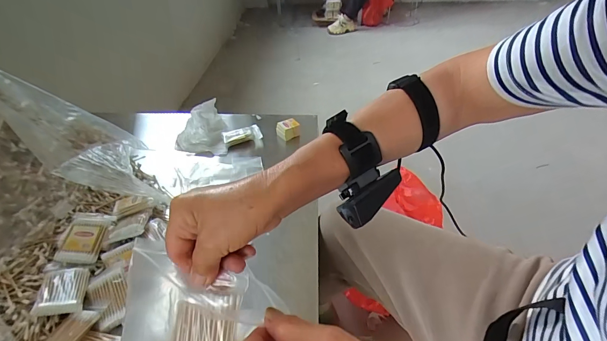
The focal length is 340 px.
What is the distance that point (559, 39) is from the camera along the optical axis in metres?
0.24

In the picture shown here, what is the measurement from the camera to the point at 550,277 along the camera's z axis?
37.0 centimetres

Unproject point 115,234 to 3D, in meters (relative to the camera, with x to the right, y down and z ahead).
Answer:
(-0.306, 0.103, 0.549)

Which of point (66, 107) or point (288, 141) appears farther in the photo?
point (288, 141)

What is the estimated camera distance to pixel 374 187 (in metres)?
0.32

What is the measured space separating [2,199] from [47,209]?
0.206 feet

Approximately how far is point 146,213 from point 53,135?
23.6 cm

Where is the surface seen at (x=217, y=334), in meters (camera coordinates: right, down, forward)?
(-0.073, 0.139, 0.285)

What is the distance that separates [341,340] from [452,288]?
0.934ft

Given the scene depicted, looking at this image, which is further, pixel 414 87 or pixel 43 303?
pixel 43 303

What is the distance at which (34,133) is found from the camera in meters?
0.59

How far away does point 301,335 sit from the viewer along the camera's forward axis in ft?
0.76

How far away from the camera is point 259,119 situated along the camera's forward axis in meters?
0.90

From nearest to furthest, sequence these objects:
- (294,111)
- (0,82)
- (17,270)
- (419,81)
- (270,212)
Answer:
(270,212) → (419,81) → (17,270) → (0,82) → (294,111)

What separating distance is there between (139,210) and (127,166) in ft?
0.27

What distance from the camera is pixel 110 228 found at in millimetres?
572

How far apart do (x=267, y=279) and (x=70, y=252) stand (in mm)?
304

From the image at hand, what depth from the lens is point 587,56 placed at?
0.23 m

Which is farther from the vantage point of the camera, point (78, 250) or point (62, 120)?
point (62, 120)

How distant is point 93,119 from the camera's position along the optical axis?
69.0 centimetres

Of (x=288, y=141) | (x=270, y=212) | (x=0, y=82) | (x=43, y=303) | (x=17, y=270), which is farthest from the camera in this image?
(x=288, y=141)

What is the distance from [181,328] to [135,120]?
0.82 m

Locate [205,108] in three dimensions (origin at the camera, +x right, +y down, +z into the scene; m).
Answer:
(-0.245, -0.156, 0.842)
